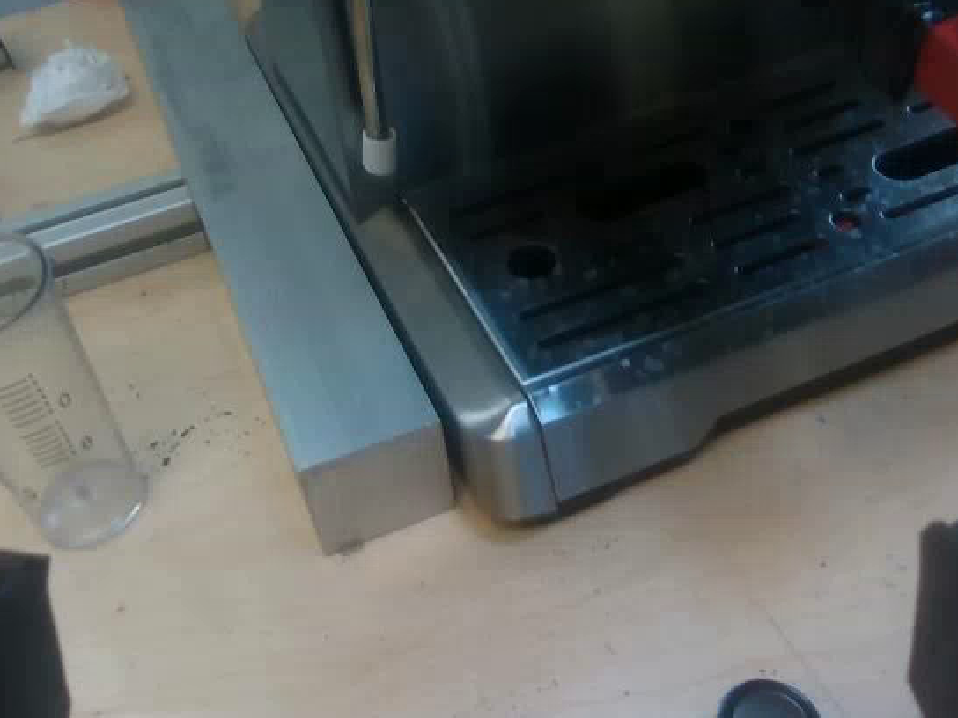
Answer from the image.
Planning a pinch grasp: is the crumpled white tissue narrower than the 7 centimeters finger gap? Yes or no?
yes

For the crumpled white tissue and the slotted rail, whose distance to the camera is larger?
The crumpled white tissue.

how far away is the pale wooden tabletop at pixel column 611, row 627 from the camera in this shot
Roughly 35.5 centimeters from the viewpoint.

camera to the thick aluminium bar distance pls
The depth is 40.3 centimeters.

